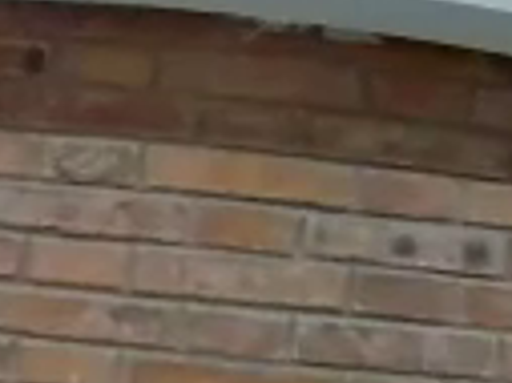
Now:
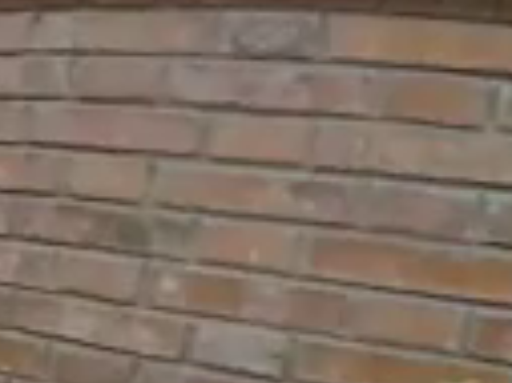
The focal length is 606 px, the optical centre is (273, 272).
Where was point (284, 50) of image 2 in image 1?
[104, 177]
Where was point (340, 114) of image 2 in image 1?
[157, 241]
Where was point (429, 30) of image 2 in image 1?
[241, 162]
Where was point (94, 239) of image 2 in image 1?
out of view
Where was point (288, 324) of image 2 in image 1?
out of view
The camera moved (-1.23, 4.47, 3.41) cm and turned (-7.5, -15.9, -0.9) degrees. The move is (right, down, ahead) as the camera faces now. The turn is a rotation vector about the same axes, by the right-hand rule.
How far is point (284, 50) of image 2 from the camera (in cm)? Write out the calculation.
Match in image 1: (104, 177)
Lens distortion: too large to triangulate
Depth by eye ≈ 62.9 cm
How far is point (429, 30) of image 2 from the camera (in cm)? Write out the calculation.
Match in image 1: (241, 162)
Lens distortion: too large to triangulate
Depth by eye ≈ 59.2 cm
